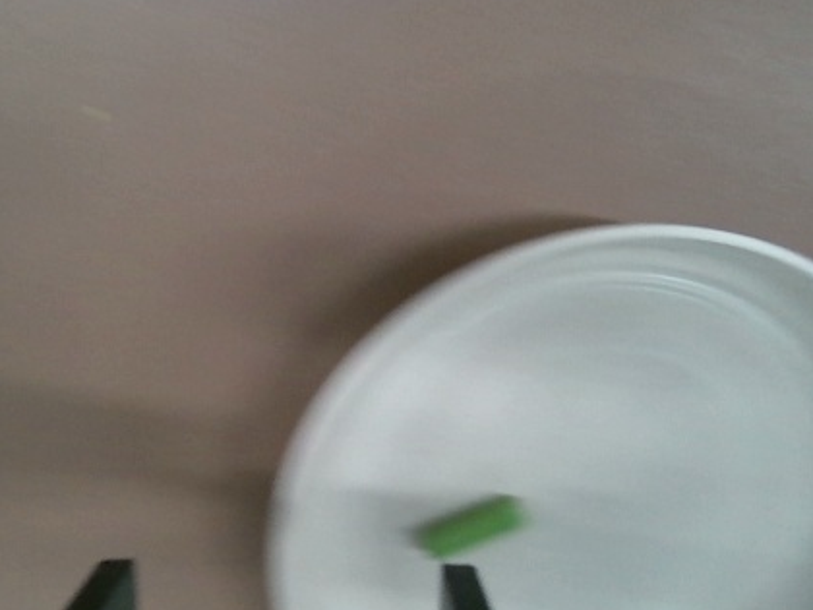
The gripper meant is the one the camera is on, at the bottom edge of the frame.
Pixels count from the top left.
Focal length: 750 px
> Would the beige plate seen at (x=724, y=421) remain out ahead of the end effector after it moves 6 inches forward?
No.
> The beige plate seen at (x=724, y=421) sits on which side of the fingers, left or right? Tell me briefly.
Going by the photo, right.
